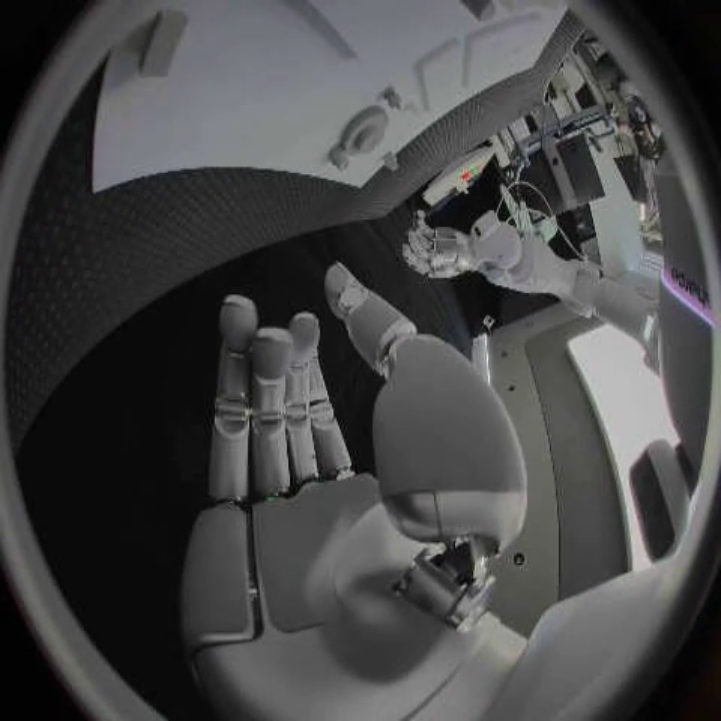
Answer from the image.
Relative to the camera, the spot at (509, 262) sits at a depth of 0.30 m.
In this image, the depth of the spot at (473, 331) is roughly 2.71 m.
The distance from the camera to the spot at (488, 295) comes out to 2.36 m.
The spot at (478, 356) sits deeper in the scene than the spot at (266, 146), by 2.30 m.
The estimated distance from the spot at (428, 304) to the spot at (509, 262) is 1.39 m.
